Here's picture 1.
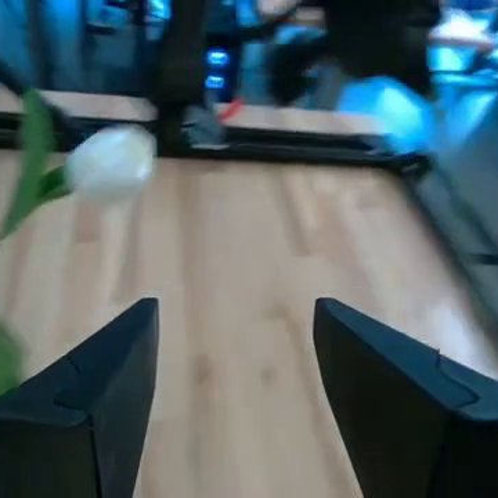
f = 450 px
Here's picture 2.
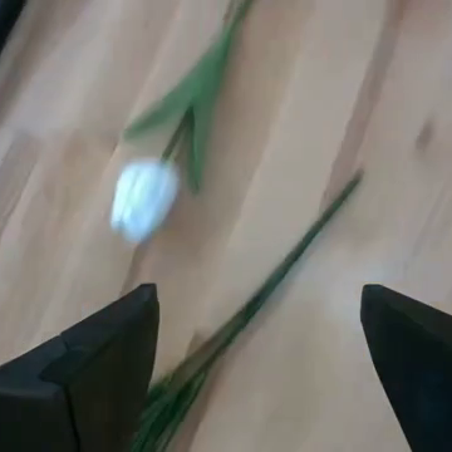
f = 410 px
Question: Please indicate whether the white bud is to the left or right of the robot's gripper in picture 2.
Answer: Left

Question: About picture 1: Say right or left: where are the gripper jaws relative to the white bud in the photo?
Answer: Right

